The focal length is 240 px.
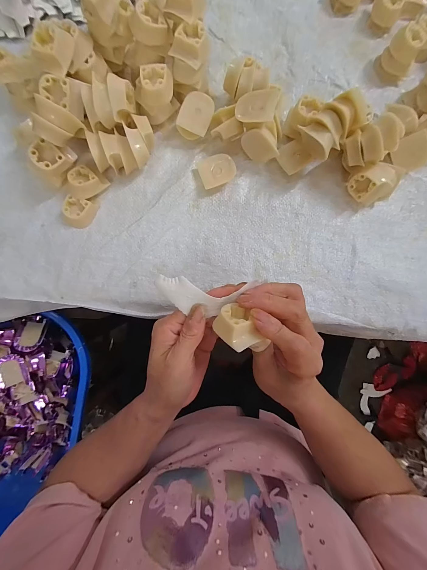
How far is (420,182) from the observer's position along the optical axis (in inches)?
13.36

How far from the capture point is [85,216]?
0.31 meters

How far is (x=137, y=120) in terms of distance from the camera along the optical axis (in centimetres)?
29.0

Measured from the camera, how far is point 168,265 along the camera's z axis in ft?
1.04

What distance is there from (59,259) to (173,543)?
311mm

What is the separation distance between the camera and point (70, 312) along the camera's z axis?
0.82 meters

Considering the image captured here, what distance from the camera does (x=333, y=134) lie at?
0.908 ft

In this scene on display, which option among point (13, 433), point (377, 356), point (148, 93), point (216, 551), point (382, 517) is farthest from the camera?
point (377, 356)

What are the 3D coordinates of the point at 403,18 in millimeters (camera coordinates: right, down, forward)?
(287, -403, 368)

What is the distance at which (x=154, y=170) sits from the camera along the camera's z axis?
0.33 metres

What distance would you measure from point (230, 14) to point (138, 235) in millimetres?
352

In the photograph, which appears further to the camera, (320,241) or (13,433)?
(13,433)

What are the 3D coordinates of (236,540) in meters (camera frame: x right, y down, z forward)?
(0.018, 0.203, 0.194)

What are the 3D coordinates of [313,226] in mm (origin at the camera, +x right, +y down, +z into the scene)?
(137, -80, 333)

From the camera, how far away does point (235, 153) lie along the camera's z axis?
334 mm

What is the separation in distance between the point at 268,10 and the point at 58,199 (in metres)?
0.40

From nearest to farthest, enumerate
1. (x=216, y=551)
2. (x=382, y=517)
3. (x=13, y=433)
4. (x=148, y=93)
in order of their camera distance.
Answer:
1. (x=216, y=551)
2. (x=382, y=517)
3. (x=148, y=93)
4. (x=13, y=433)

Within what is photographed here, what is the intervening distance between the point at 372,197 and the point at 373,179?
0.02m

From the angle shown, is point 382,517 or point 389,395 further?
point 389,395

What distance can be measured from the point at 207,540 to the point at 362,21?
25.84 inches

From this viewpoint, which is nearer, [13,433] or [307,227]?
[307,227]

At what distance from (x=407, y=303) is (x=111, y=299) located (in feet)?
1.28

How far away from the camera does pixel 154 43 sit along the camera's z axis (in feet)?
0.94
